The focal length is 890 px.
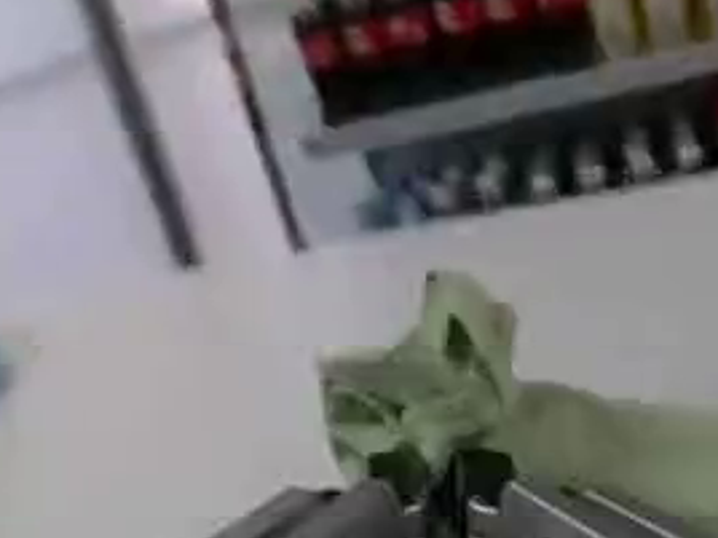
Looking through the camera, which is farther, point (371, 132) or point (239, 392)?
point (371, 132)

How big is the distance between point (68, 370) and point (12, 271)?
1.950 metres

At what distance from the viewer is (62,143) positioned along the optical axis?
217.6 cm

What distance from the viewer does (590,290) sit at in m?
0.453

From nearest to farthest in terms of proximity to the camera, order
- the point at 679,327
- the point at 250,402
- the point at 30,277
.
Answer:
the point at 679,327 < the point at 250,402 < the point at 30,277

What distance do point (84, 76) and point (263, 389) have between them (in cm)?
180.7

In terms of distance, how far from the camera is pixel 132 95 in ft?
6.820

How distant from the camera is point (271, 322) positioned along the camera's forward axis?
539 millimetres

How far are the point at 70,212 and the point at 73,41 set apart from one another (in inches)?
17.18

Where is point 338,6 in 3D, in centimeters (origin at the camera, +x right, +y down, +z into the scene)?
(-2.9, -38.3, 128.5)

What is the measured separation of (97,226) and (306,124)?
1042mm

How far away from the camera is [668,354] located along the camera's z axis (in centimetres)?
37.5

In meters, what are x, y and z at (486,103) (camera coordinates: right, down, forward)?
(0.180, -0.234, 1.239)

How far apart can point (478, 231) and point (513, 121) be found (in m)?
0.941

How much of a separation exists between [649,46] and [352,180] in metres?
0.687

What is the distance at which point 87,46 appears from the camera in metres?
2.053

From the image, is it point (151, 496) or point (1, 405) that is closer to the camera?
point (151, 496)

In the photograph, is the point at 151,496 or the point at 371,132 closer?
the point at 151,496

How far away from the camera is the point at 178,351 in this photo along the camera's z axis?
0.539 meters

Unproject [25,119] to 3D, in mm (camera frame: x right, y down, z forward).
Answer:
(-814, -367, 2173)

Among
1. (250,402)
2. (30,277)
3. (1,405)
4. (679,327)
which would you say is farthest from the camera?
(30,277)

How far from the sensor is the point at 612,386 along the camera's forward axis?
365mm

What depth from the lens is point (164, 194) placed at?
2.154 meters
